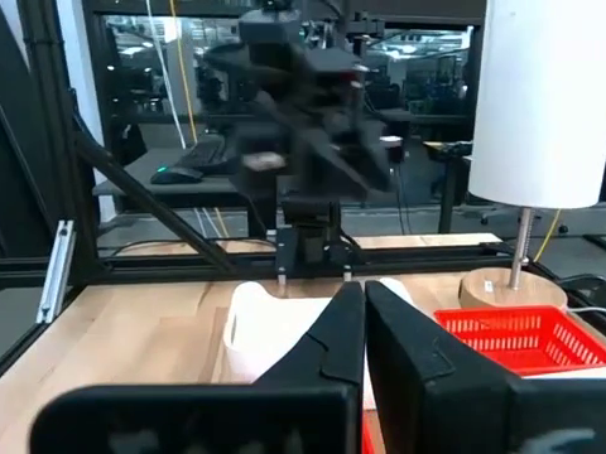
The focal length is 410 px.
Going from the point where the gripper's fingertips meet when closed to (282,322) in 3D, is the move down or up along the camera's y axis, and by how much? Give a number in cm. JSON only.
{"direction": "down", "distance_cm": 9.3}

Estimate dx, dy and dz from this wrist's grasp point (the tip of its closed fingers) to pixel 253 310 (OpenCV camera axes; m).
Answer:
(-0.073, 0.076, 0.358)

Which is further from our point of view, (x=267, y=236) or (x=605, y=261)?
(x=605, y=261)

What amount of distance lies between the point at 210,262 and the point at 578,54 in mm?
582

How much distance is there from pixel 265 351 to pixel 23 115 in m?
2.859

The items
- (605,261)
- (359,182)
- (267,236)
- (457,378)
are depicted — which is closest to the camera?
(457,378)

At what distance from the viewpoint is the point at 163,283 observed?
2.188 ft

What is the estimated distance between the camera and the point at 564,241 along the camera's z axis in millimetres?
3179

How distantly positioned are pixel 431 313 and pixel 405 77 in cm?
335.4

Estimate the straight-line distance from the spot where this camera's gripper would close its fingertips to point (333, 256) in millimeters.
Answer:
579

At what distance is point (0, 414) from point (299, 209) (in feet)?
1.411

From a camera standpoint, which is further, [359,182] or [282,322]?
[282,322]

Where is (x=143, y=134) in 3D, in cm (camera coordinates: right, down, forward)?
(-136.3, -79.5, 359.2)

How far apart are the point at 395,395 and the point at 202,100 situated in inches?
147.88

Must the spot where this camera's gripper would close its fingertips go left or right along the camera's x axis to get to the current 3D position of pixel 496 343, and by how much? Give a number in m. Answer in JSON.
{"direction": "right", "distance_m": 0.216}

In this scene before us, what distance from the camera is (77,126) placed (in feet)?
1.945

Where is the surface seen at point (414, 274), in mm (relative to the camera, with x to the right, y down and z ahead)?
(192, 81, 691)

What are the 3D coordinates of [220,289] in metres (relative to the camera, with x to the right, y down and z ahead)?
(-0.127, 0.097, 0.647)

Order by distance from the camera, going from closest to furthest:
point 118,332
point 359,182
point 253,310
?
point 359,182 < point 253,310 < point 118,332

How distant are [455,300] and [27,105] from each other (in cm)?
289.1

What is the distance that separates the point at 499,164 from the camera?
48.6cm

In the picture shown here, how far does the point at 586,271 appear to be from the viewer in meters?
2.631

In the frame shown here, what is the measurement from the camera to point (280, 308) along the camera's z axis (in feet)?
1.593

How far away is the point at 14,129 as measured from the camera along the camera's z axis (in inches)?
98.24

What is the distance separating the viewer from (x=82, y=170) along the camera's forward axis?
0.614 m

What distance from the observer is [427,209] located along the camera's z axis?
3.621 meters

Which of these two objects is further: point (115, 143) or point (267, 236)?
point (115, 143)
